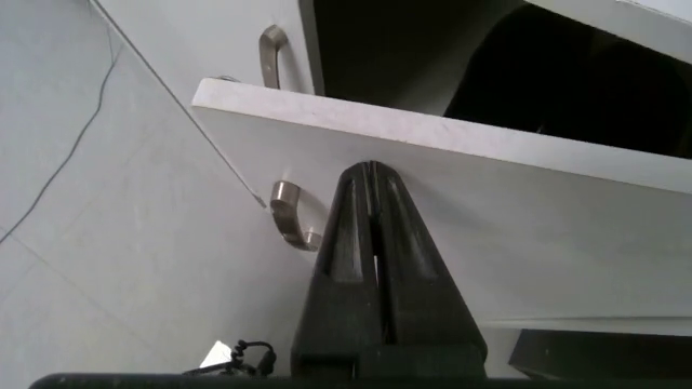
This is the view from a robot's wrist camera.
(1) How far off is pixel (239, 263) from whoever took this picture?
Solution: 39.2 in or so.
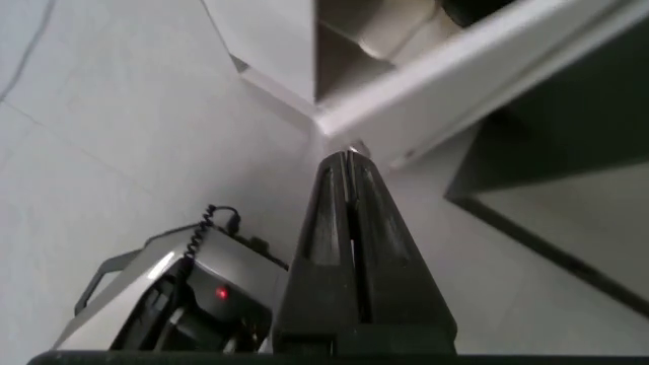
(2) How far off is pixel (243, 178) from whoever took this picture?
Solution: 41.7 in or so.
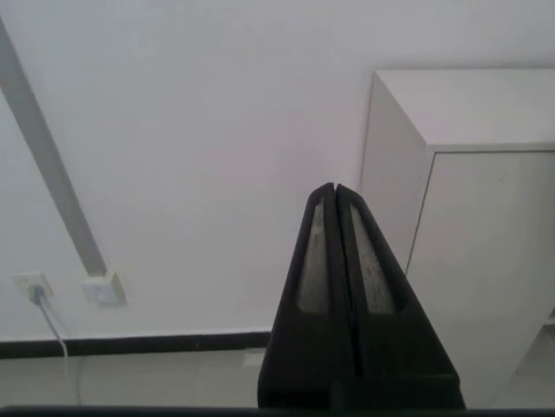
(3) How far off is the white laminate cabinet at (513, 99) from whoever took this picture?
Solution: 16.4 in or so.
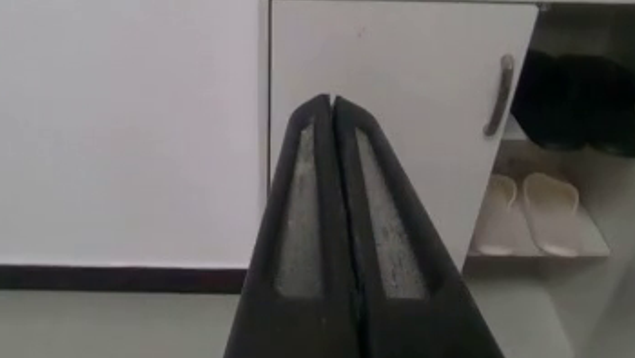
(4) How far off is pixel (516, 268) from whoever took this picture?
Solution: 39.6 in or so.
